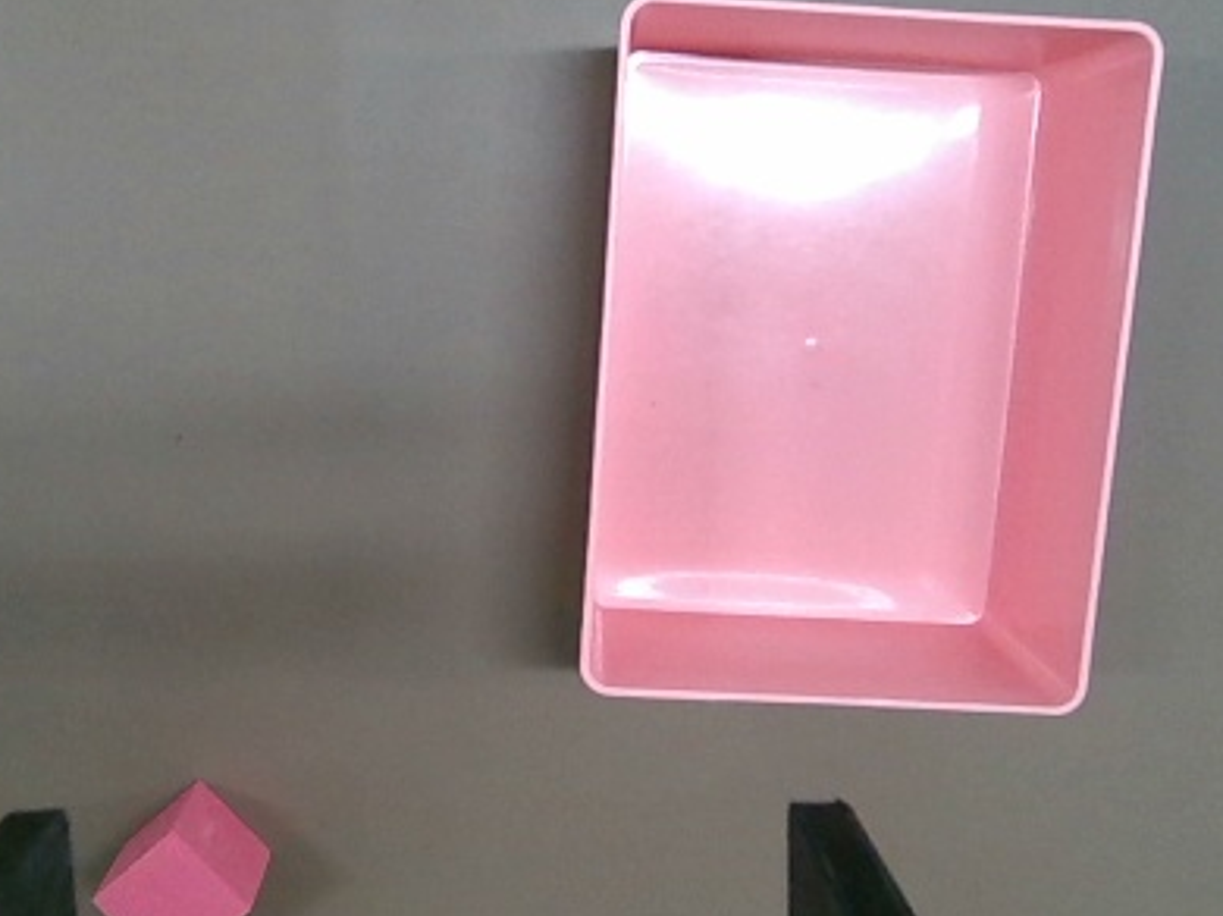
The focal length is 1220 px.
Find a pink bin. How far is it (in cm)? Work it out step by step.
Position in the image: (876, 205)
Endpoints: (604, 341), (1121, 375)
Apparent span = sqrt((1121 - 604)^2 + (375 - 341)^2) = 518 px
Actual span ≈ 25.0 cm
Depth = focal length * actual span / apparent span = 1220 * 25.0 / 518 = 58.9 cm
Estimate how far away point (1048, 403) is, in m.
0.613
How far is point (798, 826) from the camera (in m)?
0.146
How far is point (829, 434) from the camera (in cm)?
65.3
